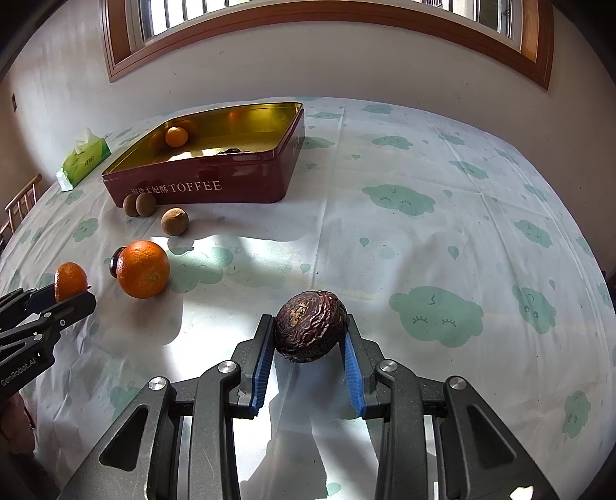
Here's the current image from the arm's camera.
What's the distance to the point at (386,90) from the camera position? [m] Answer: 0.488m
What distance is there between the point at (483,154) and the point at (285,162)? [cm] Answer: 36.4cm
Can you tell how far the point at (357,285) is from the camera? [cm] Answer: 15.3cm
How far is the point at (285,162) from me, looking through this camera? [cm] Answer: 20.3cm
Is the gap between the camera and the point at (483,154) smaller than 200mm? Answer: no
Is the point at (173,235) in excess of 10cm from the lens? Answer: yes
